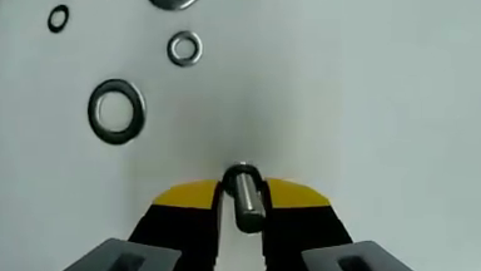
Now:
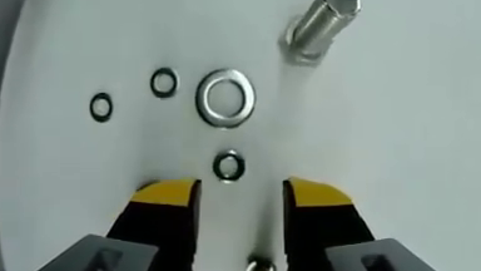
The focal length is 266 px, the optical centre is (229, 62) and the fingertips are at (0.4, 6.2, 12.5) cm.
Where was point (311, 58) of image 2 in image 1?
out of view
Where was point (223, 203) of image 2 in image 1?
[179, 94]
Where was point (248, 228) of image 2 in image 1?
[213, 125]
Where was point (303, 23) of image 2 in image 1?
out of view
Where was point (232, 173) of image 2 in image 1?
[188, 55]
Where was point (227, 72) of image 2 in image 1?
out of view
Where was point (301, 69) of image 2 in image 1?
out of view
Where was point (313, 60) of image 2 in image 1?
out of view
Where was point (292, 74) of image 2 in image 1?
out of view
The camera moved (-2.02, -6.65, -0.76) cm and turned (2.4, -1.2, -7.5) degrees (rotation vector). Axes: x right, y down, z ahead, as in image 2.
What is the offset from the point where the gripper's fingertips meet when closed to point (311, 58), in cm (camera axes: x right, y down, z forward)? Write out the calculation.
In image 1: out of view, so can't triangulate
Depth by eye ≈ 15.5 cm
Right of the camera = (x − centre x) × depth ÷ focal length = (311 − 229) × 15.5 ÷ 266 = 4.8 cm
Down from the camera = (y − centre y) × depth ÷ focal length = (58 − 62) × 15.5 ÷ 266 = -0.2 cm
Offset = (right, down, depth) − fingertips = (4.8, -0.2, 15.5) − (0.4, 6.2, 12.5) = (4.4, -6.4, 3.0) cm
If I closed now, would that point be between the fingertips? no
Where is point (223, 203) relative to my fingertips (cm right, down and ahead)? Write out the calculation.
In image 1: (179, 94)
Lens distortion: too large to triangulate
Depth by eye ≈ 14.5 cm
Right of the camera ≈ -0.4 cm
Down from the camera ≈ 8.5 cm
Offset = (right, down, depth) − fingertips = (-0.4, 8.5, 14.5) − (0.4, 6.2, 12.5) = (-0.8, 2.3, 2.0) cm
If I closed now, would that point be between the fingertips? no
